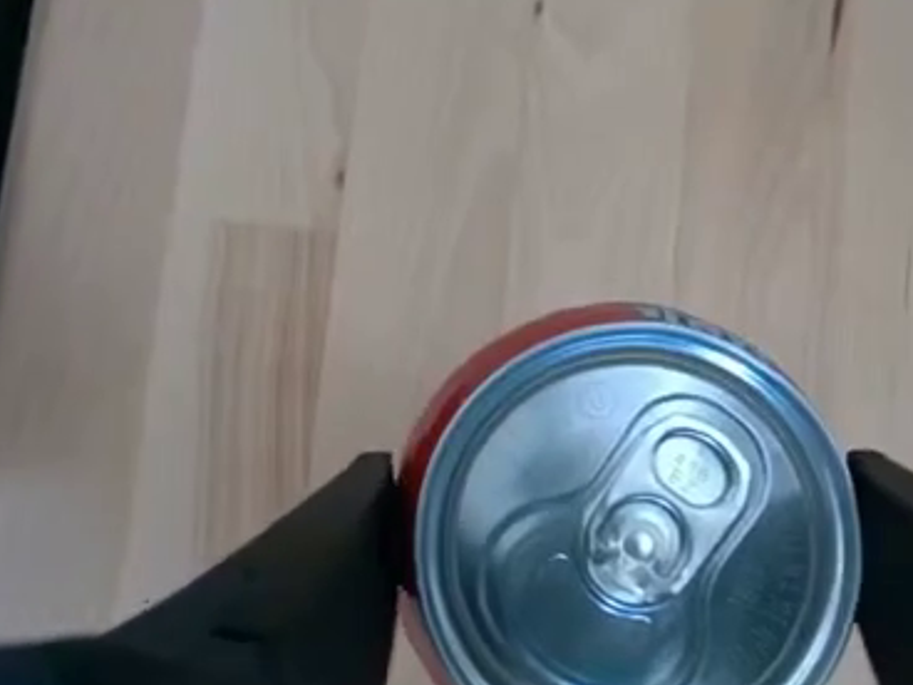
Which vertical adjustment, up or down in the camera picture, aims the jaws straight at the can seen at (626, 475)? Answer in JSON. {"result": "up"}
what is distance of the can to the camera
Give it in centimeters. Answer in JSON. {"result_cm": 8.9}
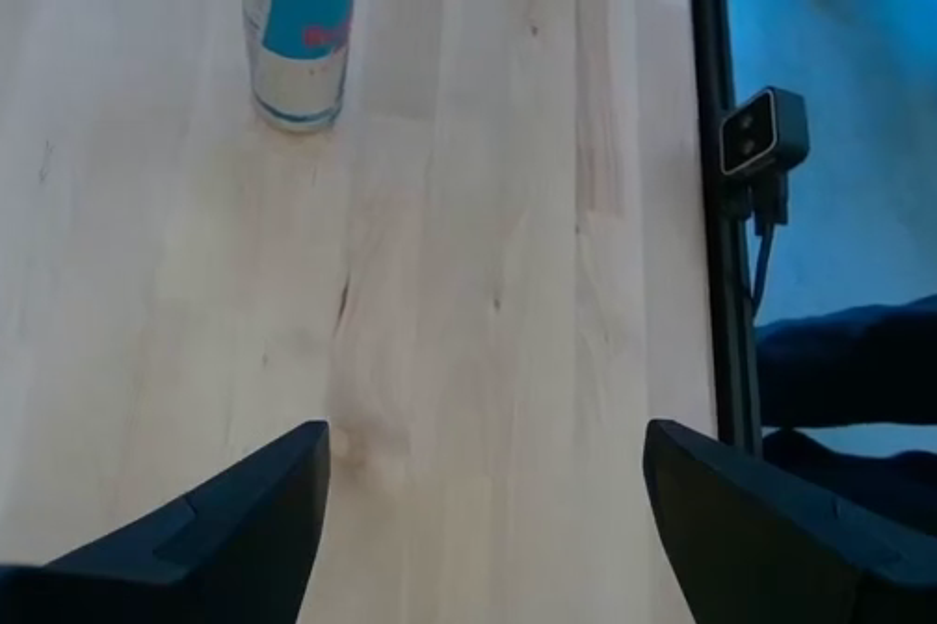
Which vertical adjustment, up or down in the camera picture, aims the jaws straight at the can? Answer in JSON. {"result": "up"}
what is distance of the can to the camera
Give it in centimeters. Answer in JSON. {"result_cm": 27.6}
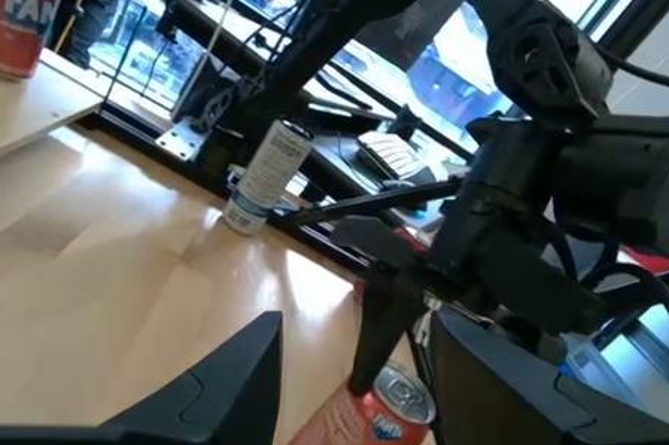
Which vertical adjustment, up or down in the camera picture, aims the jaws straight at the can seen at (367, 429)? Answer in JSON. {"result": "down"}
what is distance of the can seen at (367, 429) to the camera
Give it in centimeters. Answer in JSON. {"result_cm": 30.0}
